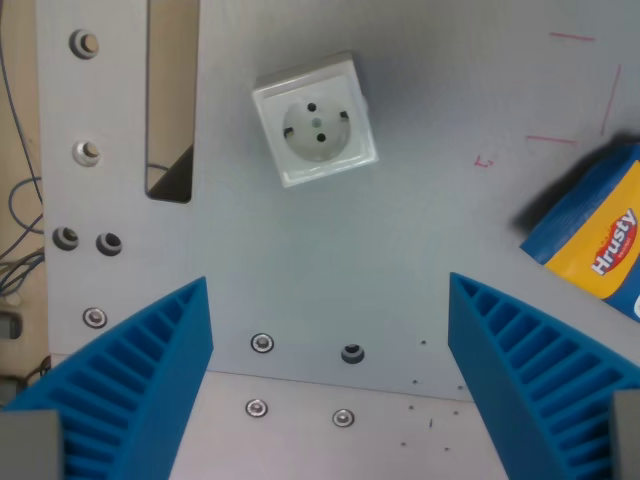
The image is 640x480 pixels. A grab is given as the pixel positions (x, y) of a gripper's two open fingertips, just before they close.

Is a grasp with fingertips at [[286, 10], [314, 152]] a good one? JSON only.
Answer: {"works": false, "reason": "finger_hits_object"}

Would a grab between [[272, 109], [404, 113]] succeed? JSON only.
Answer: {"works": false, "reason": "finger_hits_object"}

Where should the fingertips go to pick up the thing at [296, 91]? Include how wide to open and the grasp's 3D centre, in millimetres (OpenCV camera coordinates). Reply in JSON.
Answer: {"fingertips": [[253, 137], [380, 98]], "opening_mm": 83, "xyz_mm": [-3, -85, 381]}

